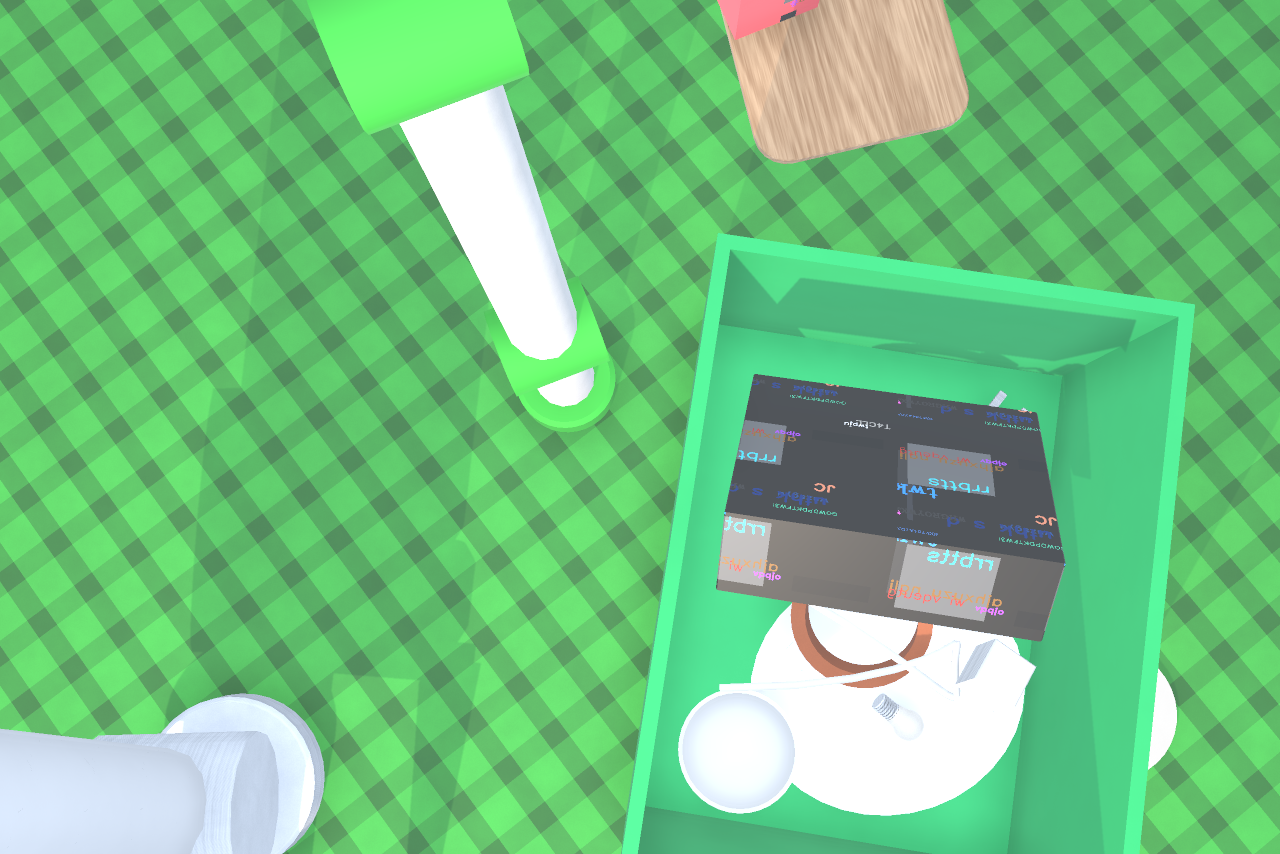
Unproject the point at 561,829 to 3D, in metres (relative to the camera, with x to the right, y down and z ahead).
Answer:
(-0.060, 0.309, 0.927)

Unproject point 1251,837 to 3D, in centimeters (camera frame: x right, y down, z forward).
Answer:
(46.6, 31.3, 92.0)

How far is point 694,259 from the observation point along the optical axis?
38.76 inches

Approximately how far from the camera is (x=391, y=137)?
1.00 meters

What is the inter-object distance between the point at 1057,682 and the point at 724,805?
25.4cm

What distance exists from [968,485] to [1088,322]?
0.498ft

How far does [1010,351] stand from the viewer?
909 mm

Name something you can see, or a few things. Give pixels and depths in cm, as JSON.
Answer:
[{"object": "box", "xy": [893, 508], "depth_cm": 71.4}, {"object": "bowl", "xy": [738, 751], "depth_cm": 87.4}]

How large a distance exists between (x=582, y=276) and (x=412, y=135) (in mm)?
498

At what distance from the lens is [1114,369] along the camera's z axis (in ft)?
2.78

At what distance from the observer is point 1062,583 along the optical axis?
2.912 feet

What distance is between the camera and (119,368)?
0.98 m

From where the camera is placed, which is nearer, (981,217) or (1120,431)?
(1120,431)

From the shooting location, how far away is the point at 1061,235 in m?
0.98

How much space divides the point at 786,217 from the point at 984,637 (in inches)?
14.50

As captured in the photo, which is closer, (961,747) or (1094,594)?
(1094,594)

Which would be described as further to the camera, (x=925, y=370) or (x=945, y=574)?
(x=925, y=370)

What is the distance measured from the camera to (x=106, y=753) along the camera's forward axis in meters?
0.66
